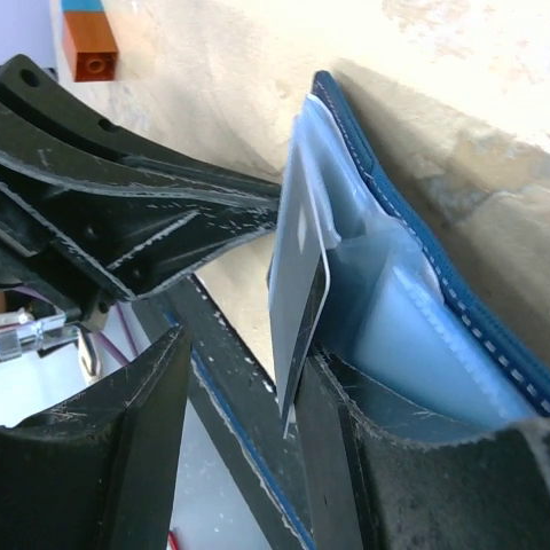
The lateral shift required before the jaws line up with the orange-and-blue block at column 87, row 41 is 11.2 centimetres to the left.
